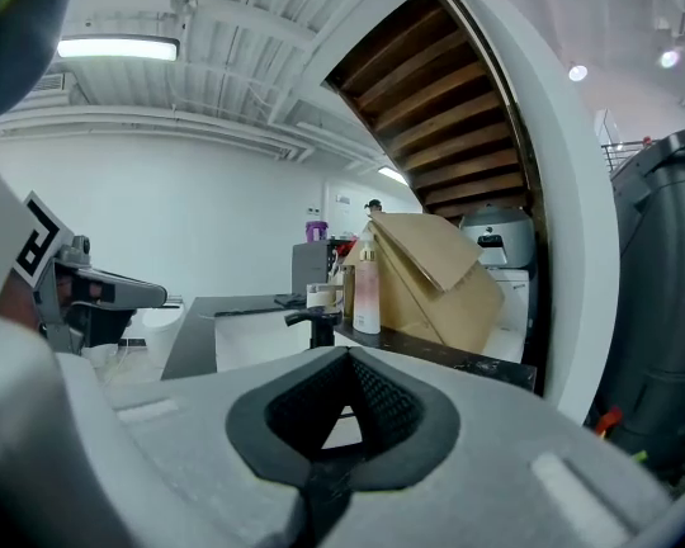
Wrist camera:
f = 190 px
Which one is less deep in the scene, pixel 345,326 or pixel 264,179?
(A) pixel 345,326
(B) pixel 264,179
(A)
